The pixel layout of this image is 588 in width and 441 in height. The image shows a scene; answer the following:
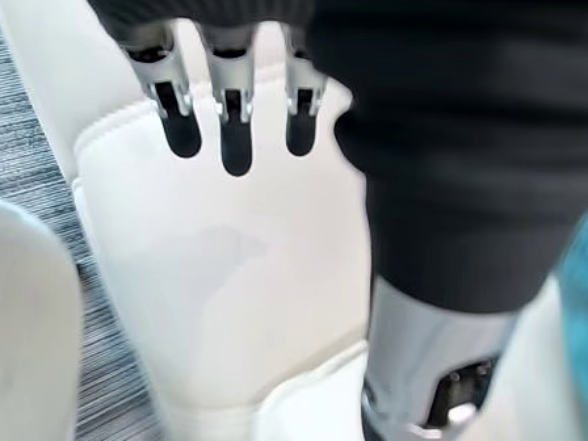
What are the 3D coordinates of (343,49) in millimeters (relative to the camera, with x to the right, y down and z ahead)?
(7, -24, 58)

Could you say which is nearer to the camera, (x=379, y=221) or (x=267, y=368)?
(x=379, y=221)

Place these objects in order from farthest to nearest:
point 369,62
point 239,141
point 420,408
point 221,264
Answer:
1. point 221,264
2. point 239,141
3. point 420,408
4. point 369,62

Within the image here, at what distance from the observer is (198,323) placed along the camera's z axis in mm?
256

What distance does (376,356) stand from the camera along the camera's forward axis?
0.08m

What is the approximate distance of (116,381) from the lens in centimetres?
55.7

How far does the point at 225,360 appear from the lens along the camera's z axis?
255 mm

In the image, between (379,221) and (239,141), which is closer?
(379,221)

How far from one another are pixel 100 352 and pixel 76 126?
0.40 m

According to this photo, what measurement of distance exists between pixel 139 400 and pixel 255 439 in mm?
395

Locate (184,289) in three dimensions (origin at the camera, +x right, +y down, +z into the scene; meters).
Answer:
(-0.071, 0.045, 0.255)

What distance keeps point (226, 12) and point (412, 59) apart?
0.04 metres

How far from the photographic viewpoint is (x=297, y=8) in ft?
0.21

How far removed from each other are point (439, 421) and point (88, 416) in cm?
60.1

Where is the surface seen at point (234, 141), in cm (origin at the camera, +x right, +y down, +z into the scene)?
(-2.6, -3.4, 17.3)

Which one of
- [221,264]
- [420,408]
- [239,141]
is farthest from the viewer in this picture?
[221,264]

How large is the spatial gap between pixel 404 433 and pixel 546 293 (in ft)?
0.71

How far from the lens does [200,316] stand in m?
0.26

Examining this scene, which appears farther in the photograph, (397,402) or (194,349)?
(194,349)

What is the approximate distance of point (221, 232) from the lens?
0.25 meters

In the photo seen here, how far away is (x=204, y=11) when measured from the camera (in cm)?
7.1

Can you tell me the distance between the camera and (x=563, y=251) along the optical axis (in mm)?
65
